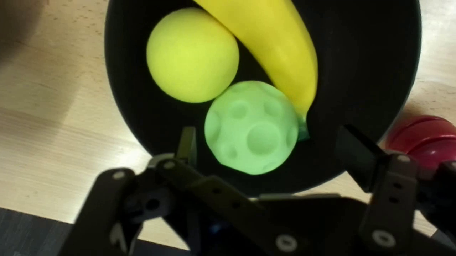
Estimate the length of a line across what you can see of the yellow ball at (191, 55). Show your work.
True size ≈ 5.1 cm
Edge pixels: (162, 90), (219, 23)
Size in the image = √((219 - 162)² + (90 - 23)²) = 88 px
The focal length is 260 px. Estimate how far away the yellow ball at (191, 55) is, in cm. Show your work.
Distance from the camera = focal length · true size / size in the image = 260 · 5.1 / 88 = 15.1 cm
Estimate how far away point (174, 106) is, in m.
0.199
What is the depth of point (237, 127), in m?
0.156
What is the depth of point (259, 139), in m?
0.155
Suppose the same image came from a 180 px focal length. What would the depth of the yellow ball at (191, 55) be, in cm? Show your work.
Distance from the camera = focal length · true size / size in the image = 180 · 5.1 / 88 = 10.4 cm
